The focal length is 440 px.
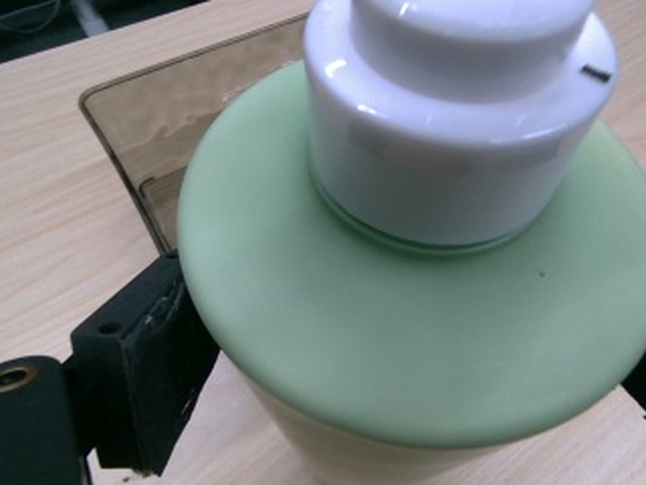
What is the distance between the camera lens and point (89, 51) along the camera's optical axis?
396 millimetres

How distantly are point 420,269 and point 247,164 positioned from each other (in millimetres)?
34

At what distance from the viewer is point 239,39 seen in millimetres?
270

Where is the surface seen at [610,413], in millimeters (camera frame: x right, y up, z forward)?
(149, -89, 213)

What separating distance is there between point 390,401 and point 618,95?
1.357 ft

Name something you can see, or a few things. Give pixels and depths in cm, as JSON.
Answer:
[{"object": "bottle", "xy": [420, 334], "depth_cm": 5.6}, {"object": "tray", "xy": [132, 112], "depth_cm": 26.6}]

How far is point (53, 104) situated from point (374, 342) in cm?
39.0

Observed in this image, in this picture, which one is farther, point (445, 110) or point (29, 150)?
point (29, 150)

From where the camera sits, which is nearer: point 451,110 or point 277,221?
point 451,110

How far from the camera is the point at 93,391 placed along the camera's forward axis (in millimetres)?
66

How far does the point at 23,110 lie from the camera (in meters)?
0.35

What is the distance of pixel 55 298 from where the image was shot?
0.874 ft

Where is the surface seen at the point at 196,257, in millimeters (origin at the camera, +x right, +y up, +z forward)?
(-18, -2, 66)

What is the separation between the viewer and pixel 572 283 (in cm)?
5.9

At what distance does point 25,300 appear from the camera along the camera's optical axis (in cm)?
26.6

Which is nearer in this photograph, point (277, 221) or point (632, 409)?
point (277, 221)

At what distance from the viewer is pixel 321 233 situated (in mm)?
64
